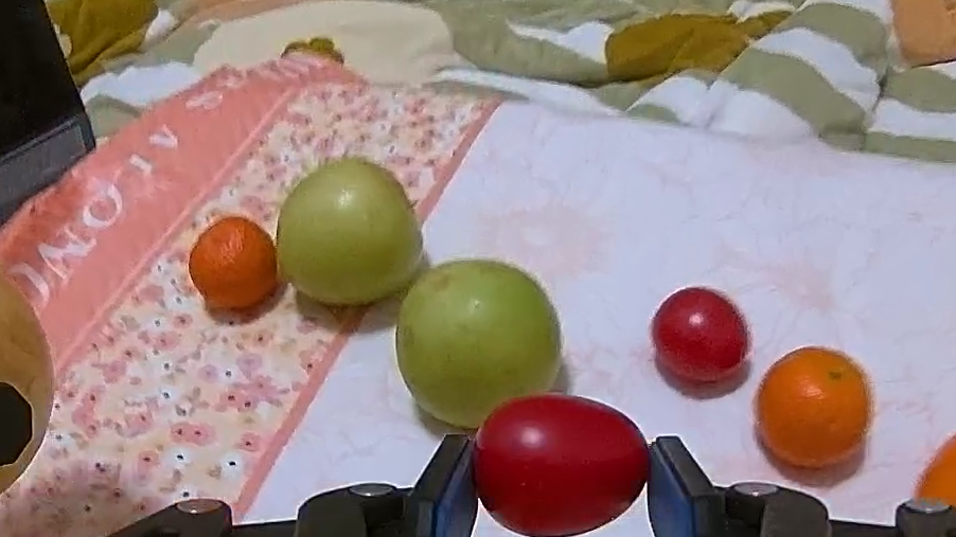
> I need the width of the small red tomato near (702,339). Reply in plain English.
A gripper closing on the small red tomato near (702,339) needs an opening of about 0.031 metres.
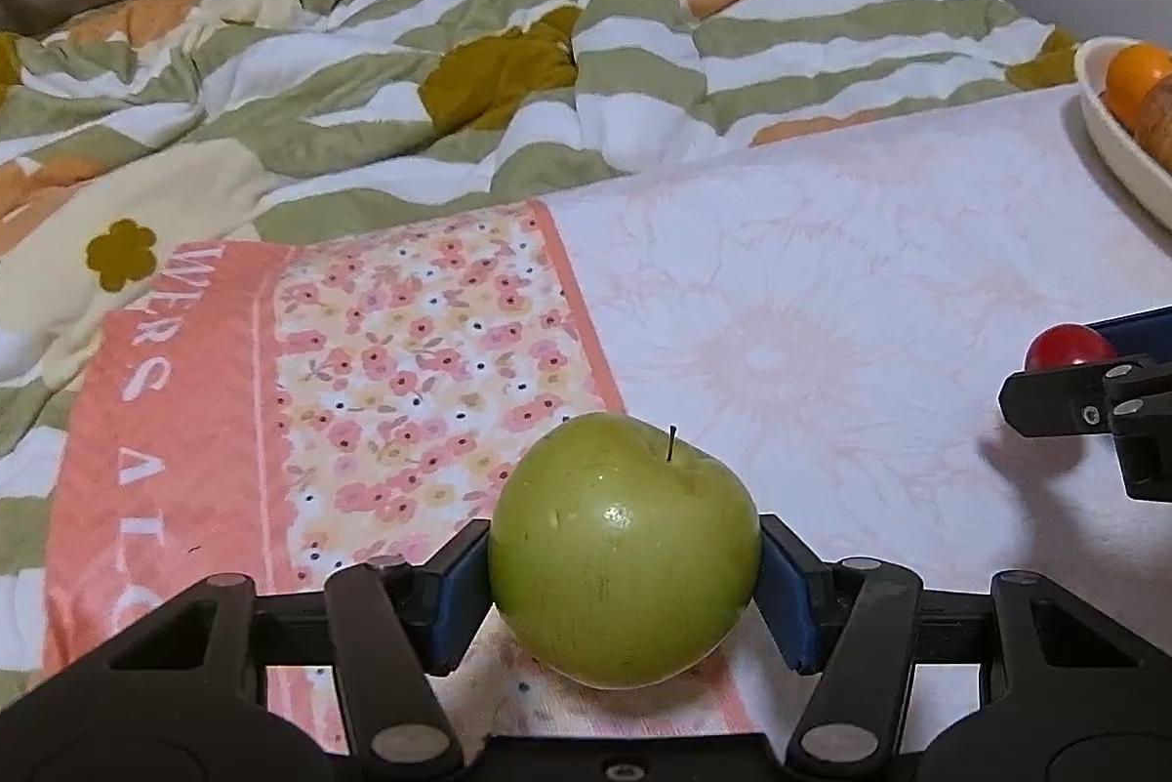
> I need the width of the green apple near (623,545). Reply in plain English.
A gripper closing on the green apple near (623,545) needs an opening of about 0.050 metres.
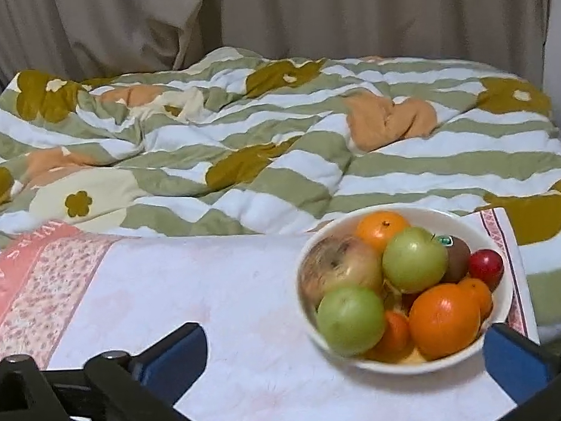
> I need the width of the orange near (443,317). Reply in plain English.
A gripper closing on the orange near (443,317) needs an opening of about 0.057 metres.
